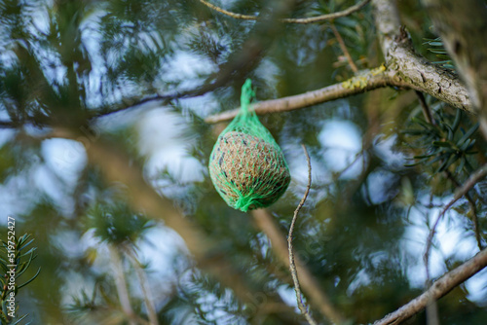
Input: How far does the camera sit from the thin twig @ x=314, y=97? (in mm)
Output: Close to 588 mm.
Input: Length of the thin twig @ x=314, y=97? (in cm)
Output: Roughly 16.5 cm.
